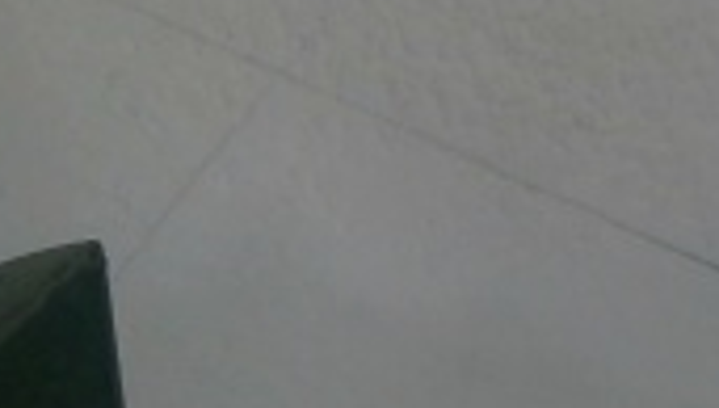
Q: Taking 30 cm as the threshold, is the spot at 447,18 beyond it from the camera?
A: No.
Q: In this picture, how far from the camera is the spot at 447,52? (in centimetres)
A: Roughly 17.1 cm.
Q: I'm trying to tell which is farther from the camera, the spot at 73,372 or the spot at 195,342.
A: The spot at 195,342.
